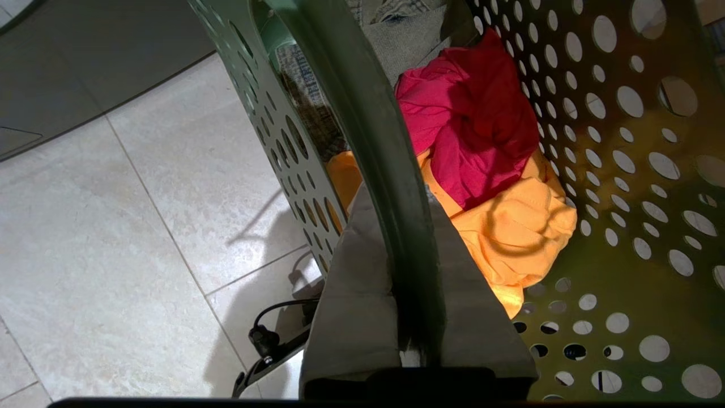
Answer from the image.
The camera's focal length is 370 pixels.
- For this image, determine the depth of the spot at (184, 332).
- The spot at (184, 332) sits about 76.7 centimetres away.
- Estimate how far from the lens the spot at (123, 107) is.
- Roughly 75.6 centimetres.
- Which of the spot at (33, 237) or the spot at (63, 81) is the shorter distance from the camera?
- The spot at (63, 81) is closer to the camera.
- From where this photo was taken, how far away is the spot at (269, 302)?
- I'd estimate 78.0 centimetres.
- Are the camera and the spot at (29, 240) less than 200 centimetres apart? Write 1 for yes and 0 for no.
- 1
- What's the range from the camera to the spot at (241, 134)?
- I'd estimate 78.0 centimetres.
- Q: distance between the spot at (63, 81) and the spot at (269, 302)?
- Estimated: 52.8 centimetres.
